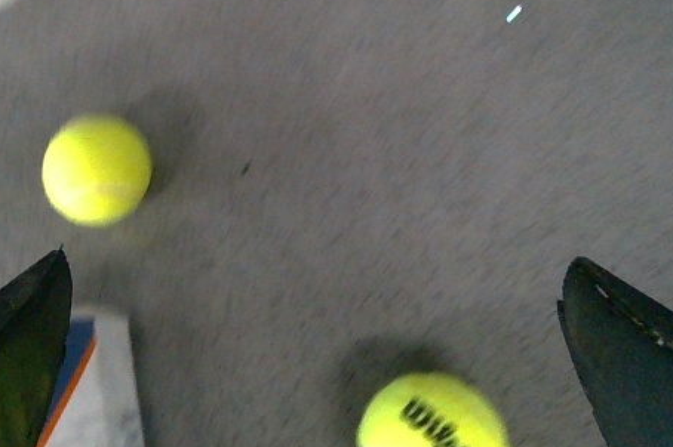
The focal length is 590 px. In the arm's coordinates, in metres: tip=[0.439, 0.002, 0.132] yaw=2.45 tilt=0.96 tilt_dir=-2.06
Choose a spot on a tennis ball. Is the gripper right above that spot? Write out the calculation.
Tennis ball: at (429, 431)
Spot straight below the gripper: (392, 356)
Offset right in the picture ~ 0.016 m
Offset up in the picture ~ -0.033 m
Picture right, in the arm's axes = (cos(yaw), sin(yaw)) = (cos(2.45), sin(2.45)) = (-0.770, 0.638)
Picture up, in the arm's axes = (-sin(yaw), cos(yaw)) = (-0.638, -0.770)
Move = offset right * picture right + offset up * picture up = 0.016 * (-0.770, 0.638) + (-0.033) * (-0.638, -0.770) = (0.009, 0.036) m
New position = tip + move = (0.439, 0.002) + (0.009, 0.036) = (0.448, 0.038) m
Distance to move = sqrt(0.009**2 + 0.036**2) = 0.037 m
Lined up (within 0.02 m)? 0.037 >= 0.02, so no
